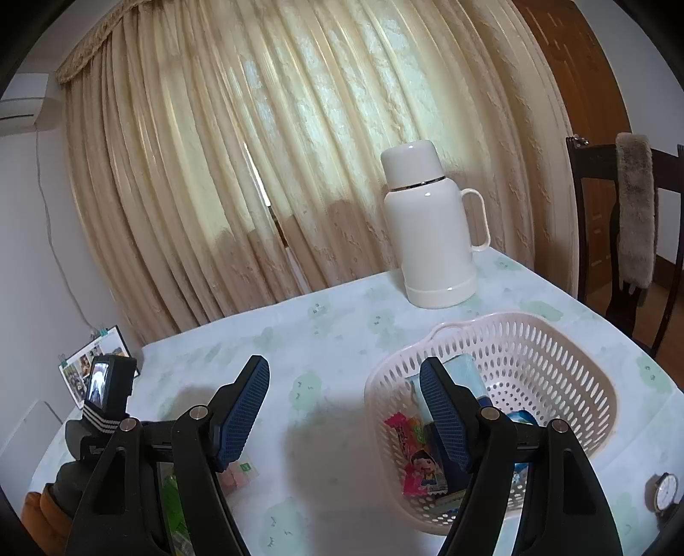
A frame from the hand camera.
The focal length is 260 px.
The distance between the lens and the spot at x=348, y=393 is 11.5 inches.
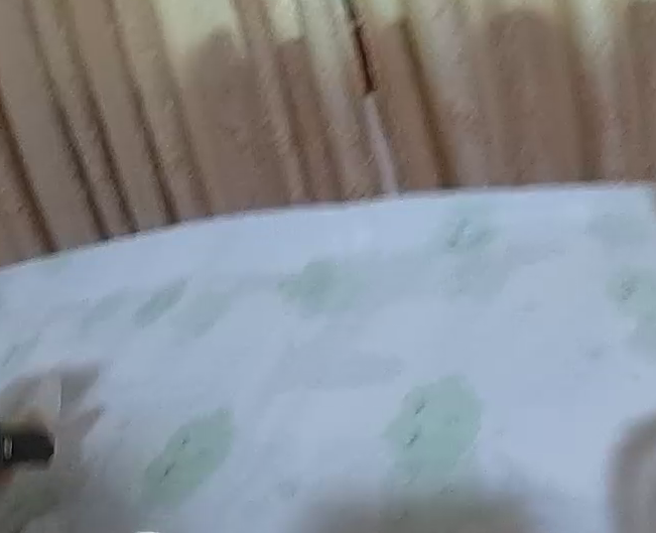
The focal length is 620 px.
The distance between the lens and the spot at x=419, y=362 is 12.8 inches.
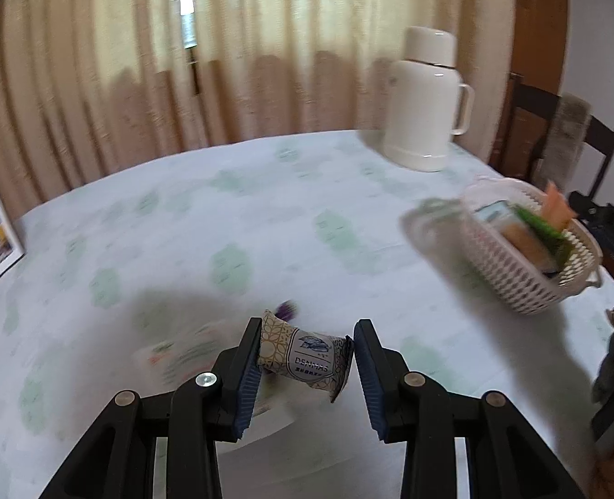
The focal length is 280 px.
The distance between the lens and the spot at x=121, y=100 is 26.0 inches.
